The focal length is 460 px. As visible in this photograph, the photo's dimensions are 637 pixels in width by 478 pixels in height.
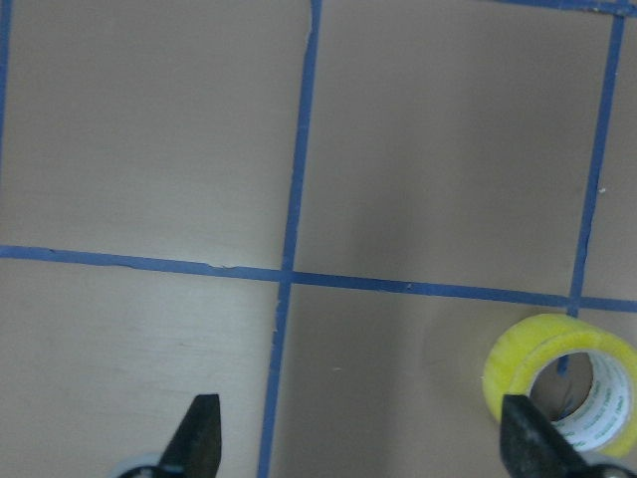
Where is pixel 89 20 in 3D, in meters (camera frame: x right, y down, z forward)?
(-0.169, -0.157, 0.331)

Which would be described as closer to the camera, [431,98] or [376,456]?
[431,98]

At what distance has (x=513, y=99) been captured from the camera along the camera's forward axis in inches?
13.66

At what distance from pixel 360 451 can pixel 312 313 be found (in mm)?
120

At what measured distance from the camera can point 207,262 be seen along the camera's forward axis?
35.0 cm

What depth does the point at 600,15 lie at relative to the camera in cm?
34.3

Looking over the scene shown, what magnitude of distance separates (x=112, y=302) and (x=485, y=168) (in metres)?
0.301

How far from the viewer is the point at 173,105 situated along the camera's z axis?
33.9cm

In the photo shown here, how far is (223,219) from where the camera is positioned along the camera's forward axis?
1.141 feet

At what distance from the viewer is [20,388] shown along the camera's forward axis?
0.354m

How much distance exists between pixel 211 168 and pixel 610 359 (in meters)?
0.321

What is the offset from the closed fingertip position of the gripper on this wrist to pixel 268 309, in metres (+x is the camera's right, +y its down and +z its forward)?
(-0.054, -0.004, 0.195)

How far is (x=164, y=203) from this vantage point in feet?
1.133

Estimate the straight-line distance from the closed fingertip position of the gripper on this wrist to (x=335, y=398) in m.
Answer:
0.215

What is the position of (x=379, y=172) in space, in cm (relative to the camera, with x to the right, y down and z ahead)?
(4.3, -5.0, 34.9)

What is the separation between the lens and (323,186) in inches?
13.70

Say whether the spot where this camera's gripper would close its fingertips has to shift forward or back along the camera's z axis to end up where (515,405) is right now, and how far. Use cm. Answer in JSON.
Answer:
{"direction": "back", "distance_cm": 2.4}

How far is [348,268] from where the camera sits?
355mm

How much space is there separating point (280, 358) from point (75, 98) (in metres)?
0.247

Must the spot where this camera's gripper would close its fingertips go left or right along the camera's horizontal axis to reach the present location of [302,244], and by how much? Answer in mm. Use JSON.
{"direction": "left", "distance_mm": 28}

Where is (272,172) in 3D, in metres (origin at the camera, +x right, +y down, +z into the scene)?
(-0.038, -0.049, 0.346)

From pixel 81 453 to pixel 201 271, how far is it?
6.86 inches

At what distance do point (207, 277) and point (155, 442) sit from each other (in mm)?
138
